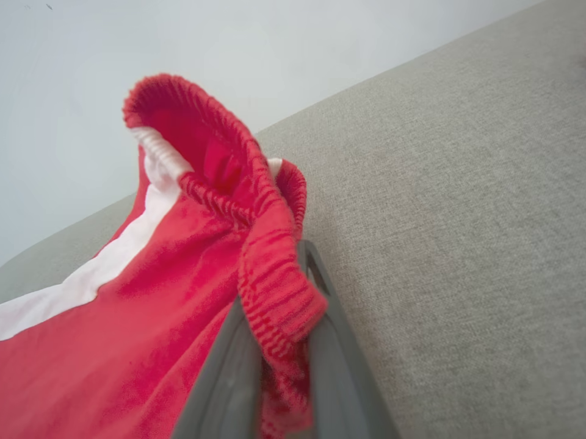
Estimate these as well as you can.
depth to the point at (82, 88) (millimeters) = 519
camera range to the point at (491, 174) (millimeters) = 149
the point at (427, 86) camera distance (millimeters) = 247
the point at (398, 229) farther than the point at (405, 306) by (millimeters) = 29
nearer item, the point at (327, 24) vs the point at (549, 324) = point at (549, 324)
